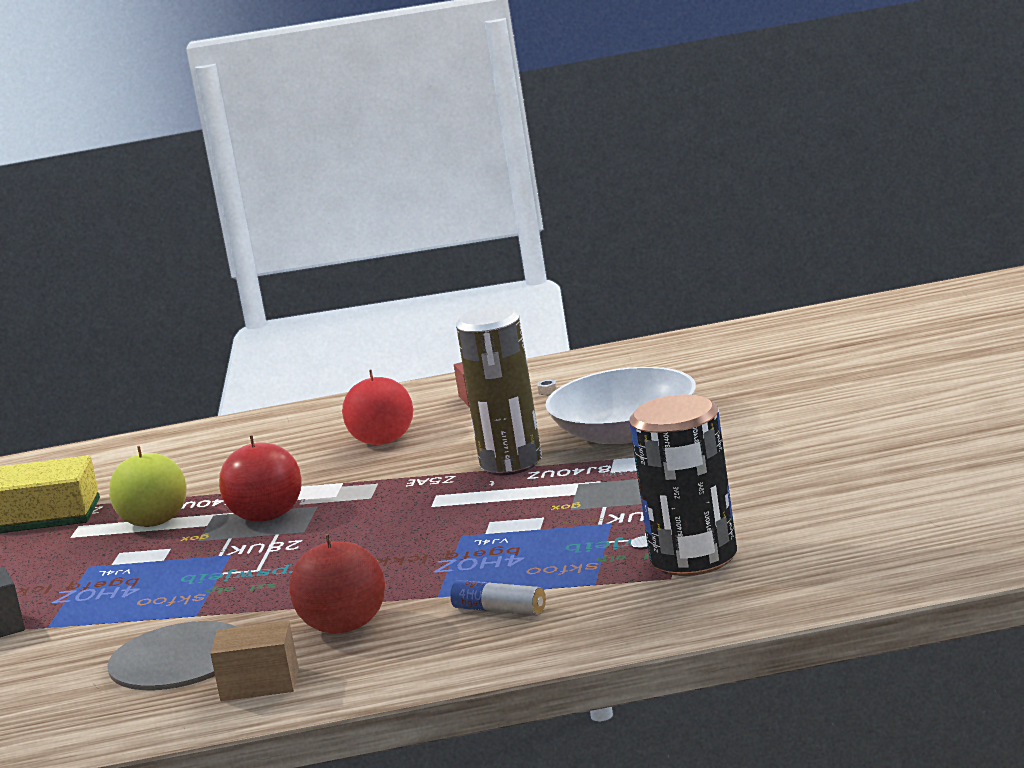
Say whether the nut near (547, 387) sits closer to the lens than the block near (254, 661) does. No.
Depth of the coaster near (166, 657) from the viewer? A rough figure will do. About 2.0 meters.
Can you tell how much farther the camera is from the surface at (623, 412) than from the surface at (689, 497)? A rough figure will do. About 0.4 meters.
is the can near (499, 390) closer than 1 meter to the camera No.
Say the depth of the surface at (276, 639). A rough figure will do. About 1.9 meters.
